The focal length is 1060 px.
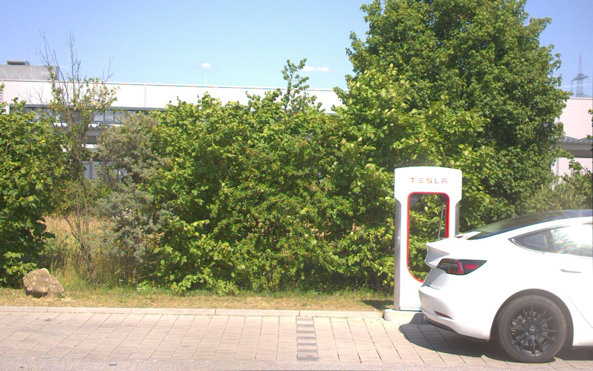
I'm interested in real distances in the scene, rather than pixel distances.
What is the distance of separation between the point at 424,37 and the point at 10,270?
752 centimetres

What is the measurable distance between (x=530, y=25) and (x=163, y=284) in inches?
291

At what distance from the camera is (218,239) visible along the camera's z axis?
1499cm

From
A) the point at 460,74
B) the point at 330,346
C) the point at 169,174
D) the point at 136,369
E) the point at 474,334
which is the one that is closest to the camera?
the point at 136,369

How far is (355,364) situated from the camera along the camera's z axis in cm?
997

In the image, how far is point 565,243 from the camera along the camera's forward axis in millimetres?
10214

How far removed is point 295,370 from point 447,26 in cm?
977

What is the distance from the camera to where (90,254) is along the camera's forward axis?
56.6 feet

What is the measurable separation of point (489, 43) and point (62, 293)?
7.86 meters

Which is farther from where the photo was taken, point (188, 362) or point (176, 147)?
point (176, 147)

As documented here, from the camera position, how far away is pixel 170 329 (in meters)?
11.8

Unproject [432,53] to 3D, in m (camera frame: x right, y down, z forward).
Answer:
(2.26, -2.08, 17.36)

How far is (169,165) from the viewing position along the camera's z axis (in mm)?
14928

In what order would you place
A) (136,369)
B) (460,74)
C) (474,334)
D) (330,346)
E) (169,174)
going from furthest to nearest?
(460,74)
(169,174)
(330,346)
(474,334)
(136,369)

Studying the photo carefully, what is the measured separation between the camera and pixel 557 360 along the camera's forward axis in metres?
9.96

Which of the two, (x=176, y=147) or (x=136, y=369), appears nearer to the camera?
(x=136, y=369)

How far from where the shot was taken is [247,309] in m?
13.1

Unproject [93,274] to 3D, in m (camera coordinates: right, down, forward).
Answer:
(-3.02, 1.38, 15.92)

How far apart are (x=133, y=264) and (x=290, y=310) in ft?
15.1

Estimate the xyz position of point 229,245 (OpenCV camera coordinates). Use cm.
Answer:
(-88, 87, 1449)

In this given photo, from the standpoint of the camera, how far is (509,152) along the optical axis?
57.0 ft

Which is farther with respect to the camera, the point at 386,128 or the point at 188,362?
the point at 386,128

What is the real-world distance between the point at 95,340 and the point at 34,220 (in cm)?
460
